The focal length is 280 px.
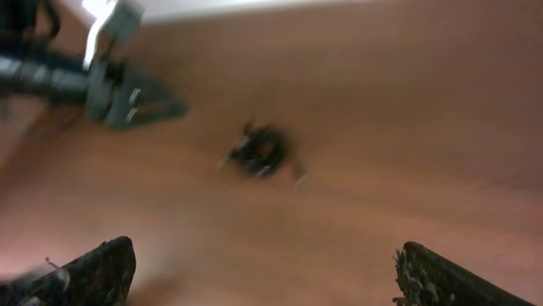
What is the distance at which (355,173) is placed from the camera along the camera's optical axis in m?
0.436

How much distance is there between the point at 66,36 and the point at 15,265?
69.8cm

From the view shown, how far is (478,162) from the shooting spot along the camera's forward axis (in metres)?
0.384

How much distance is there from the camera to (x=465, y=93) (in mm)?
437

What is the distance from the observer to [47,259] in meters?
0.572

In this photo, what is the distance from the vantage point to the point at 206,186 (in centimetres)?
52.0

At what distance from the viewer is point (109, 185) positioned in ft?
1.994

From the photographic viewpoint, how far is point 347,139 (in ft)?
1.535

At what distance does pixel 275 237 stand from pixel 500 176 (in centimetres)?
32.5

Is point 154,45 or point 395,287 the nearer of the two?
point 395,287

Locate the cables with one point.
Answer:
[261, 151]

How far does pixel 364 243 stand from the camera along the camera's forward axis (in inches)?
15.26

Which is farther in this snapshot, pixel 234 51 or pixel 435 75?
pixel 234 51

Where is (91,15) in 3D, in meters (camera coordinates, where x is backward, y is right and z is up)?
(-0.926, -0.604, 0.465)

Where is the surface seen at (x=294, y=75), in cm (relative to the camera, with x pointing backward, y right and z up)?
(-57.3, 5.3, 16.1)

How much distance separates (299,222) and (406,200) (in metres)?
0.161

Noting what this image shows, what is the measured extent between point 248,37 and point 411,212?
1.753 ft

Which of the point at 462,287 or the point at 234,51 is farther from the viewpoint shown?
the point at 234,51
